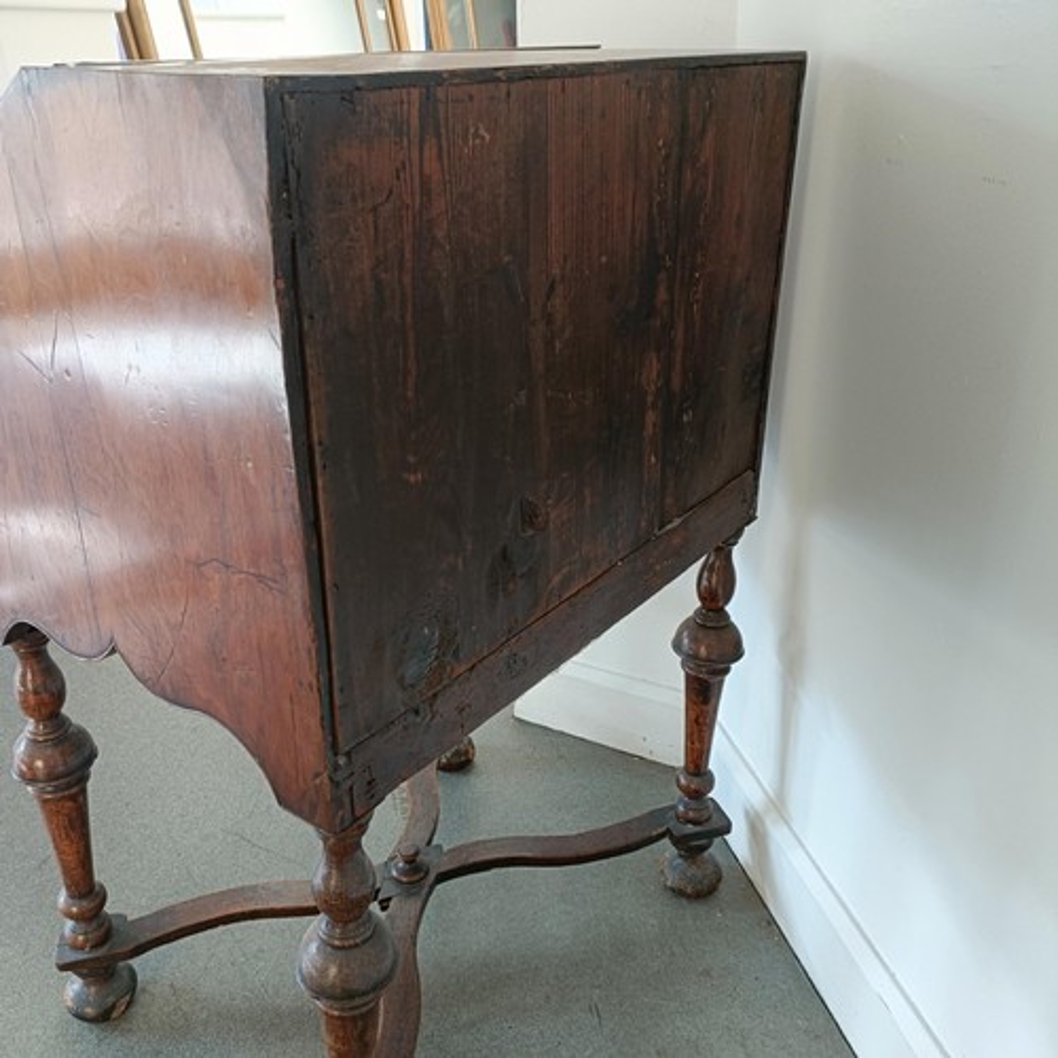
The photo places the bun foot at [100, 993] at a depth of one hundred eighty-three centimetres.
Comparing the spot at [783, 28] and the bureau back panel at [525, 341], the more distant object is the spot at [783, 28].
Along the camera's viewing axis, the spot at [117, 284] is one hundred twenty-one centimetres out.
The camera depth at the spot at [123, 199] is one hundred eighteen centimetres.
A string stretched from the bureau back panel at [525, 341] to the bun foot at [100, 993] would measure ninety-six centimetres.
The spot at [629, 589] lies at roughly one hundred fifty-three centimetres from the camera.
